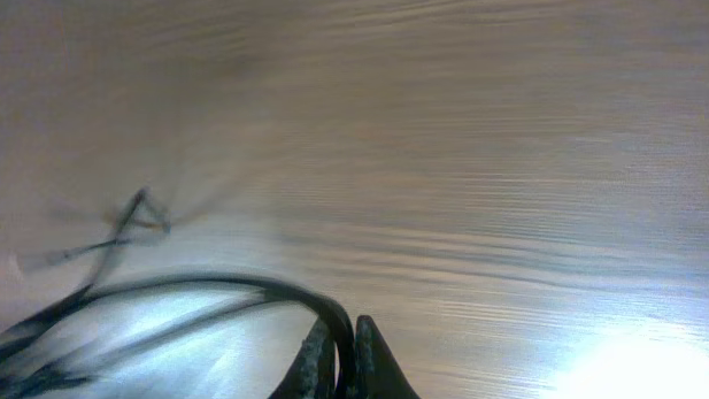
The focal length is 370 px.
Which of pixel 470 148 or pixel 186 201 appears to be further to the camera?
pixel 186 201

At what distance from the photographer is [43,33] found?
325mm

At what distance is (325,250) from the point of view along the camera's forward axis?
0.916ft

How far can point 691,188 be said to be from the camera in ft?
0.707

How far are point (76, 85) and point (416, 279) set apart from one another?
333 millimetres

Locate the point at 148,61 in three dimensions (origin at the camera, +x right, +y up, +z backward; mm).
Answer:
(-168, 113, -300)

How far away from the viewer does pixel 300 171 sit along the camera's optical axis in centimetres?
27.7

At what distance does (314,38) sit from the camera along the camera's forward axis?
262mm

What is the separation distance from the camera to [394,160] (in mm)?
258

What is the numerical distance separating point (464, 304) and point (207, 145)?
0.746 ft

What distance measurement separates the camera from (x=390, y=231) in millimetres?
265

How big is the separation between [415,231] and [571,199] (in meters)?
0.100

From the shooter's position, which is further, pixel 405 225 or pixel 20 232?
pixel 20 232

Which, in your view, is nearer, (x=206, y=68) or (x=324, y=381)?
(x=324, y=381)

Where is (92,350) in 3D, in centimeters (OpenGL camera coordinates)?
(-25.1, -14.4, -35.3)

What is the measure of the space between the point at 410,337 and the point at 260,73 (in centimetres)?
22.3

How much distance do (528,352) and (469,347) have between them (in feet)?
0.124

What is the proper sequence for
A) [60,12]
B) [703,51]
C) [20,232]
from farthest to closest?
[20,232] > [60,12] > [703,51]

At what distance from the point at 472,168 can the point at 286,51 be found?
15.6 cm

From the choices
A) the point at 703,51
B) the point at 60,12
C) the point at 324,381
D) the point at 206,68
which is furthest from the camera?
the point at 60,12

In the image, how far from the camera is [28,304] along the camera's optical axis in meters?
0.369

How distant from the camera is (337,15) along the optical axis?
256 millimetres

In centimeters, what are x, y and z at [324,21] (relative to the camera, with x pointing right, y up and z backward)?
(-2.1, 12.5, -25.9)
